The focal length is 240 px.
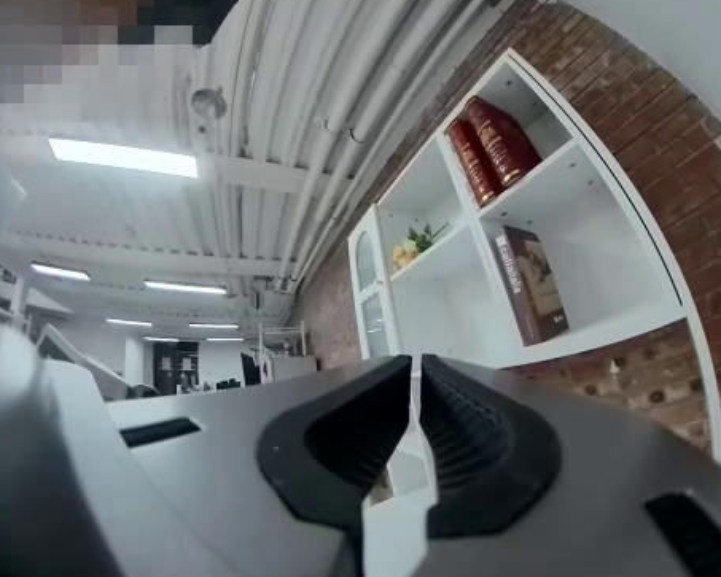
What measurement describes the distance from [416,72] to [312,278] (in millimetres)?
2853

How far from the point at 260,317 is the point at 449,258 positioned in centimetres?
534.7

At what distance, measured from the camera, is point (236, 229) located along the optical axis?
279.8cm

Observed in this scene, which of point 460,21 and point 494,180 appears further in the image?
point 460,21

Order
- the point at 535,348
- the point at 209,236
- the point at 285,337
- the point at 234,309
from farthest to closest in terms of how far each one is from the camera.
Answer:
the point at 234,309 > the point at 285,337 > the point at 209,236 > the point at 535,348

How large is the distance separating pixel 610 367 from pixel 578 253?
32.8 cm

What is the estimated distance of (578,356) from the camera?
0.501 meters

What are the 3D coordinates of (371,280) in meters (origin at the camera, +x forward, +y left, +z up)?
(0.976, -0.043, 0.031)

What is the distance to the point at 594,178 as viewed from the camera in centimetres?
33.1

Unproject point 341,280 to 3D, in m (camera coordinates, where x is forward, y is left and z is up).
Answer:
(2.326, 0.183, 0.073)

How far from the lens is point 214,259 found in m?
3.443

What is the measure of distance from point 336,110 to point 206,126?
1080 mm

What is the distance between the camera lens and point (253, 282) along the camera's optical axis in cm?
424.4

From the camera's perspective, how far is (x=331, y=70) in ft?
3.716

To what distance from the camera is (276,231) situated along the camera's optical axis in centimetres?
295.3

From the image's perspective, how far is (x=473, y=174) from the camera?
0.459 m

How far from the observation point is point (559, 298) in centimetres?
42.9

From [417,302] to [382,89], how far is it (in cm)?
104.7

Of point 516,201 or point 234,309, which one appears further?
point 234,309

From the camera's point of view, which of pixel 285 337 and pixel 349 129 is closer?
pixel 349 129

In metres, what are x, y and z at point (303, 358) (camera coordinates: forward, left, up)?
(2.963, 0.695, -0.843)

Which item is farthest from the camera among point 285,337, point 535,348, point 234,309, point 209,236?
point 234,309

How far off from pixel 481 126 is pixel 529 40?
644 millimetres
